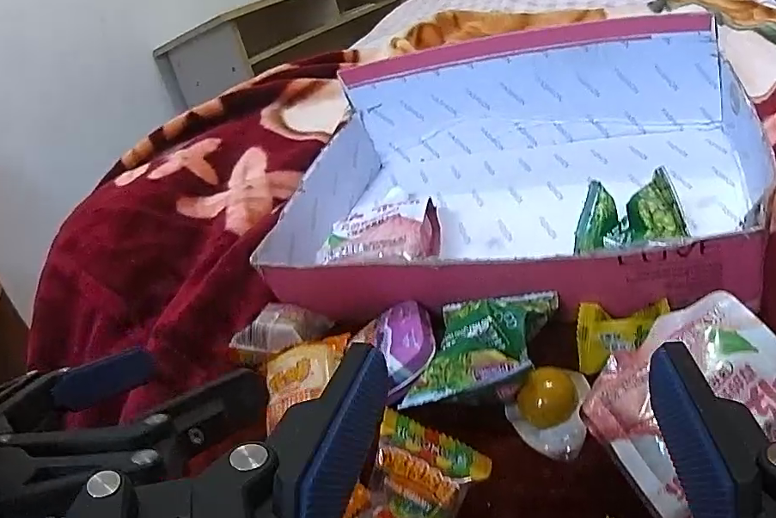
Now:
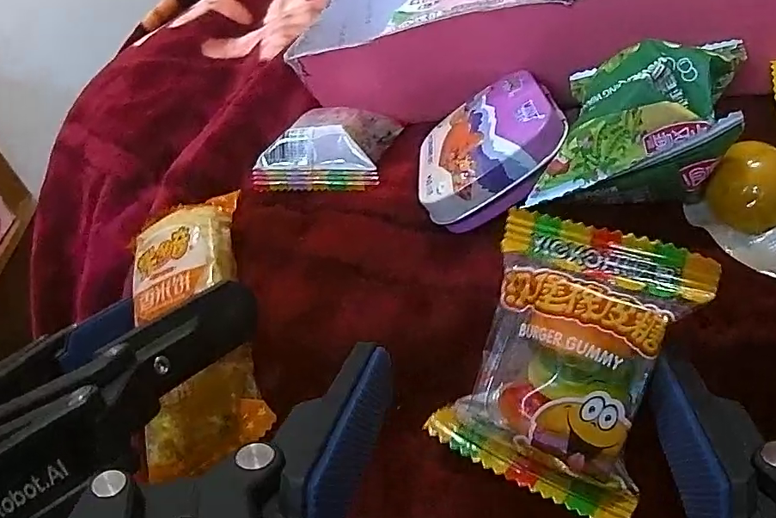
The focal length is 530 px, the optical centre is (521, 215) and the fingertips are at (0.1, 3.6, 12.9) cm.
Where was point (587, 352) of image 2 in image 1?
[414, 499]
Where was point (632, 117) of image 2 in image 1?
[465, 358]
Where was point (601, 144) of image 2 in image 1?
[447, 372]
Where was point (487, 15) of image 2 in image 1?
[388, 267]
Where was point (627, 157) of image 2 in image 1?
[463, 381]
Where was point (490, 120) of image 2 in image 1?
[388, 341]
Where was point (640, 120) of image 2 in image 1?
[470, 360]
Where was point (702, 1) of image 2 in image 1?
[526, 270]
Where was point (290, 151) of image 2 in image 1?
[255, 338]
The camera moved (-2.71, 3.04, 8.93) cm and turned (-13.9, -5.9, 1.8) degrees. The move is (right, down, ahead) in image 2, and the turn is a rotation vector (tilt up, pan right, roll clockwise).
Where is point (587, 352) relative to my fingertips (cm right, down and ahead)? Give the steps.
Same point in image 1: (414, 499)
Lens distortion: too large to triangulate
Depth ≈ 10.0 cm
Right of the camera = (x - centre x) × depth / focal length = (587 - 521) × 10.0 / 530 = 1.2 cm
Down from the camera = (y - centre y) × depth / focal length = (352 - 215) × 10.0 / 530 = 2.6 cm
From the fingertips = (right, down, depth) - fingertips = (1.2, 2.6, 10.0) - (0.1, 3.6, 12.9) = (1.1, -1.0, -2.9) cm
Between the fingers? maybe
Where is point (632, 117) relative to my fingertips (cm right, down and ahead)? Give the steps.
Same point in image 1: (465, 358)
Lens distortion: small
Corrected for the turn = (465, 358) rotated by (13.9, 5.9, -1.8) degrees = (523, 226)
Disparity in x = 523 - 632 = -109 px
Pixels from centre = 523 - 521 = 2 px
Depth = (focal length × move right - pixels from centre × move ahead) / disparity = (530 × (-2.71) - 2 × 8.93) / (-109) = (-1436.3 - 17.86) / (-109) = -1454.16 / (-109) = 13.3 cm
Right of the camera = (x - centre x) × depth / focal length = (632 - 521) × 13.3 / 530 = 2.8 cm
Down from the camera = (y - centre y) × depth / focal length = (117 - 215) × 13.3 / 530 = -2.5 cm
From the fingertips = (right, down, depth) - fingertips = (2.8, -2.5, 13.3) - (0.1, 3.6, 12.9) = (2.7, -6.1, 0.4) cm
Between the fingers? no
